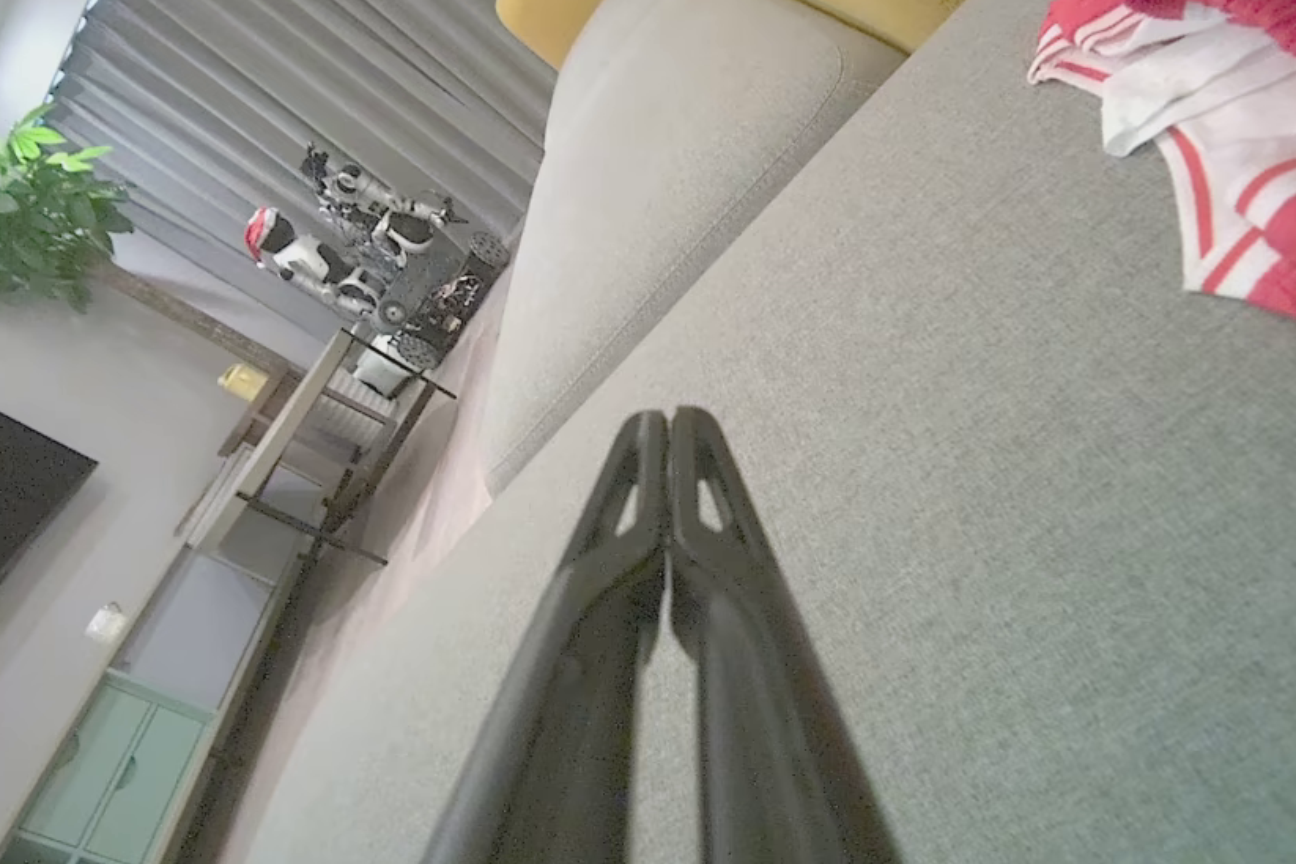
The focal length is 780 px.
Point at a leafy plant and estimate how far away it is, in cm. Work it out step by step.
Pixel: (19, 205)
Edge pixels: (1, 138), (48, 298)
Apparent size = sqrt((48 - 1)^2 + (298 - 138)^2) = 167 px
Real size ≈ 65.3 cm
Distance = focal length * real size / apparent size = 780 * 65.3 / 167 = 305.0 cm
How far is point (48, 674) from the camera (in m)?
2.30
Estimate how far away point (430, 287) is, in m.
3.54
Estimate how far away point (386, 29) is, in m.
3.54
